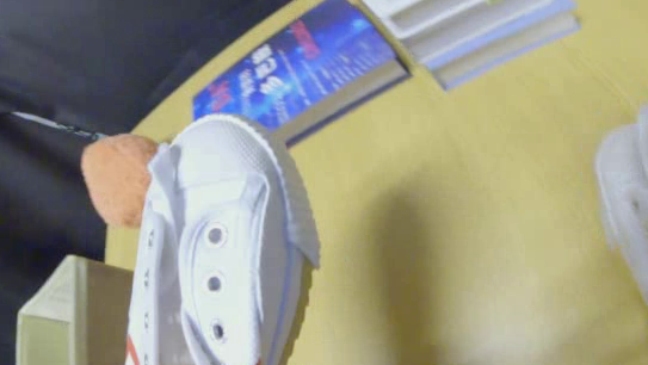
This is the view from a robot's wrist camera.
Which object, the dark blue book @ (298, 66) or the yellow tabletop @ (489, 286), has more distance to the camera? dark blue book
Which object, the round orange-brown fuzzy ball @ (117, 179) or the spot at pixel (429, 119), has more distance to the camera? round orange-brown fuzzy ball @ (117, 179)
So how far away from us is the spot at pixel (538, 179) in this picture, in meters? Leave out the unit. 0.257
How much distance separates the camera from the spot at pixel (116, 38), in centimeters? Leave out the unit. 64.1
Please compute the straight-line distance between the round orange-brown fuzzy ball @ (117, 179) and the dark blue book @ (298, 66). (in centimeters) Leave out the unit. 27.4
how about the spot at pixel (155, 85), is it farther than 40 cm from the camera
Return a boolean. true
